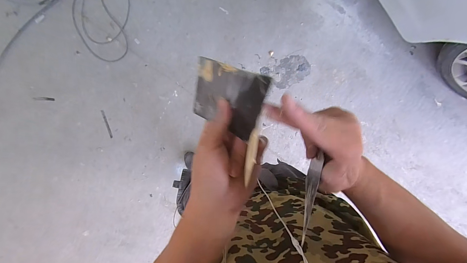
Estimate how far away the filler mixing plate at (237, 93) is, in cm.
25.1
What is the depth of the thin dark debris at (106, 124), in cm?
135.3
